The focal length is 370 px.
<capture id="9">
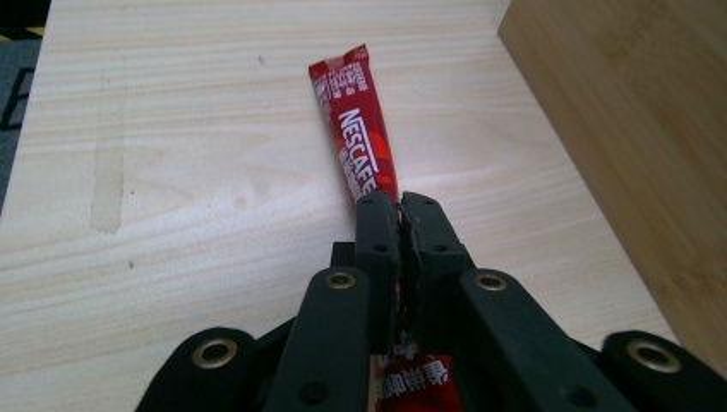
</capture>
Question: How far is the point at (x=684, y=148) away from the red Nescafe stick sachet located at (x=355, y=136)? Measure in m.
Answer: 0.101 m

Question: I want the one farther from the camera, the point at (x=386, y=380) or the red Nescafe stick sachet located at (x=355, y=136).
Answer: the red Nescafe stick sachet located at (x=355, y=136)

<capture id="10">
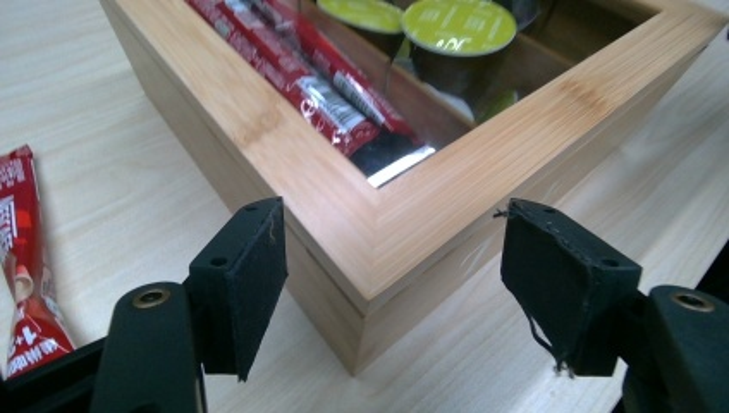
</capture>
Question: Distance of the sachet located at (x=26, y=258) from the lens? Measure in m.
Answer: 0.163 m

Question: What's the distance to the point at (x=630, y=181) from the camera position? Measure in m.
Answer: 0.232 m

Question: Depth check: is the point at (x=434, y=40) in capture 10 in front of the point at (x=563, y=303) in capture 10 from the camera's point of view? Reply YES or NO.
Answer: NO

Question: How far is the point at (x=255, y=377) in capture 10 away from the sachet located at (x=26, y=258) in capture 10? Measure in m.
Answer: 0.114 m

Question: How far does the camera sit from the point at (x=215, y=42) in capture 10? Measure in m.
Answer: 0.144 m

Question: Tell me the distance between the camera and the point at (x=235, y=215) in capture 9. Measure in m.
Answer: 0.129 m

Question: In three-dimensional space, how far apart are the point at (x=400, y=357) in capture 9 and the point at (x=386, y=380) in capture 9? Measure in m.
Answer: 0.005 m

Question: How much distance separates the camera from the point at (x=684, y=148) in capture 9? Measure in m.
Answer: 0.110 m

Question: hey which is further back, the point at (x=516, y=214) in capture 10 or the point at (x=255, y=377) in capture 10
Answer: the point at (x=255, y=377) in capture 10

